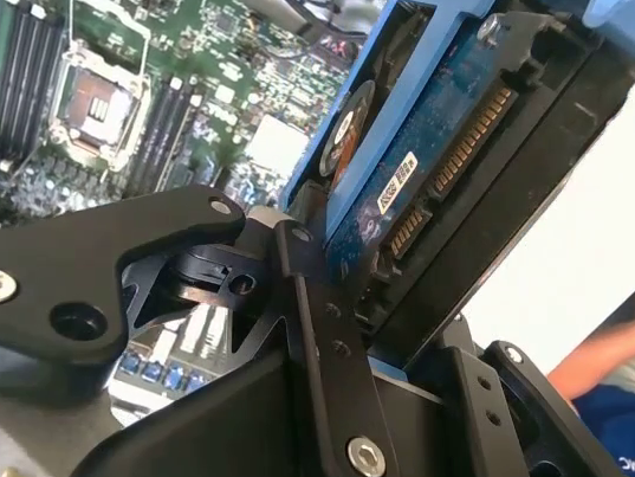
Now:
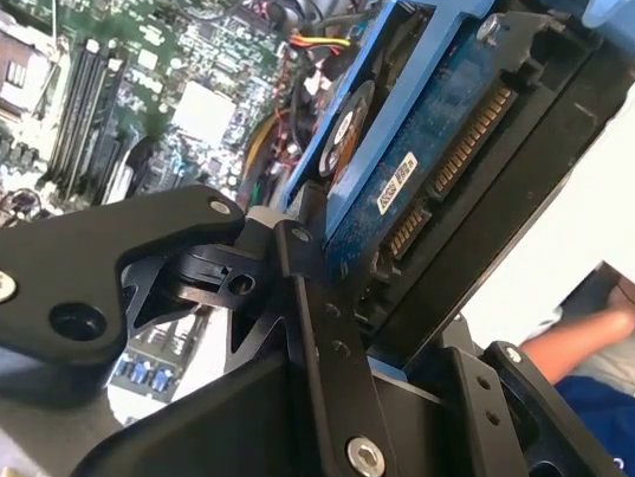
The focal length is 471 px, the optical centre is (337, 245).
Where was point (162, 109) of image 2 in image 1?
[235, 140]
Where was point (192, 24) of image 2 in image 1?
[270, 61]
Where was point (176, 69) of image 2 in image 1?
[253, 103]
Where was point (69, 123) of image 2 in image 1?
[145, 154]
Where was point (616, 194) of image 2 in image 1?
out of view
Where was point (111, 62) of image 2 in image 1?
[193, 98]
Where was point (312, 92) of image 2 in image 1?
hidden
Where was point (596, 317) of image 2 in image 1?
[626, 328]
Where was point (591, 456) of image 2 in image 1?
on the gripper
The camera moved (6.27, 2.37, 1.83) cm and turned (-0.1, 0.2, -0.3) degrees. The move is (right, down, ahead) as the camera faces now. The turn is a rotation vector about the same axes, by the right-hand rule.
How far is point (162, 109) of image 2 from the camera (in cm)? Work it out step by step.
Match in image 1: (235, 140)
Lens distortion: small
With the camera's turn undone = (235, 140) rotated by (0.1, -0.2, 0.3) degrees = (234, 139)
Shift in x = 234 - 162 = 72 px
Pixels from centre = 234 - 337 = -103 px
Depth = (focal length * move right - pixels from centre * move ahead) / shift = (471 * 6.27 - (-103) * 1.83) / 72 = (2953.17 - (-188.49)) / 72 = 3141.66 / 72 = 43.6 cm
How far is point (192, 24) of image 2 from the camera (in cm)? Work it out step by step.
Match in image 1: (270, 61)
Lens distortion: small
With the camera's turn undone = (270, 61) rotated by (0.1, -0.2, 0.3) degrees = (269, 60)
Shift in x = 269 - 192 = 77 px
Pixels from centre = 269 - 337 = -68 px
Depth = (focal length * move right - pixels from centre * move ahead) / shift = (471 * 6.27 - (-68) * 1.83) / 77 = (2953.17 - (-124.44)) / 77 = 3077.61 / 77 = 40.0 cm
